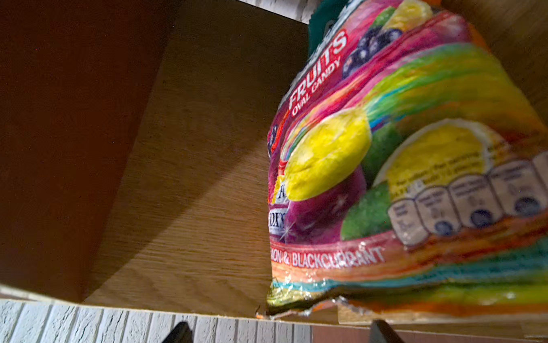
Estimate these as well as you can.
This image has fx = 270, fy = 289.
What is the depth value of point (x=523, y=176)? 0.060 m, roughly.
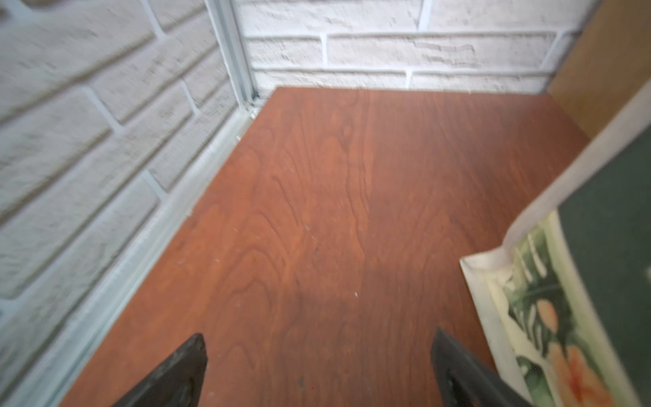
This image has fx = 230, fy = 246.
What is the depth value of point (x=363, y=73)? 0.394 m, roughly.
